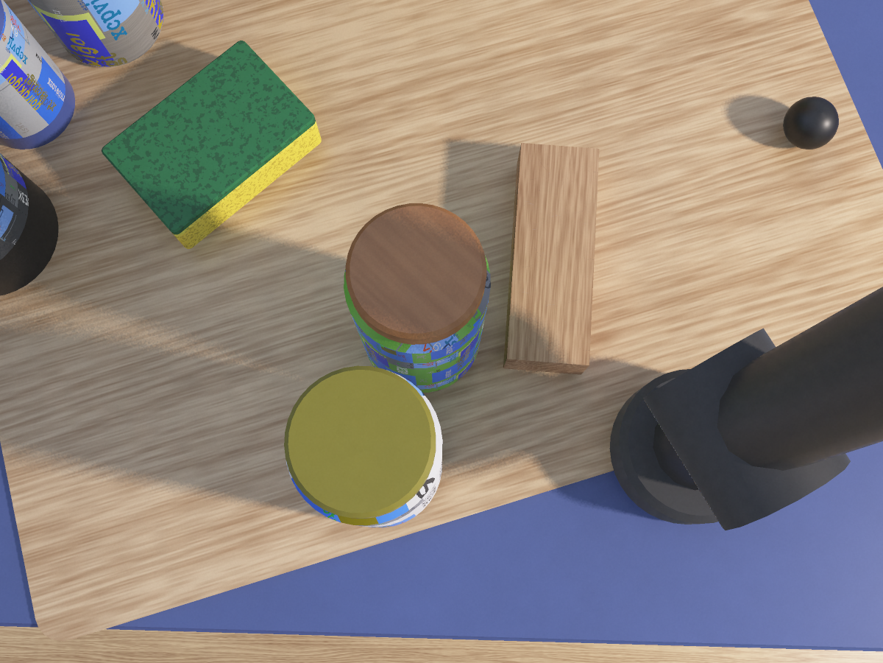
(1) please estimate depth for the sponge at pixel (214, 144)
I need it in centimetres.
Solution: It's 51.0 cm away.
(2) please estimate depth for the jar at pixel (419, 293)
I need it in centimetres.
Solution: It's 38.2 cm away.
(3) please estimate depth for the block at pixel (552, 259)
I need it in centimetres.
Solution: It's 49.9 cm away.
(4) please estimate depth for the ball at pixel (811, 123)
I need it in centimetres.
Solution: It's 51.8 cm away.
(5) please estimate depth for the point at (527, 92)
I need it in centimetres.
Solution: It's 55.3 cm away.
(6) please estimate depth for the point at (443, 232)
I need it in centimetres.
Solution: It's 38.8 cm away.
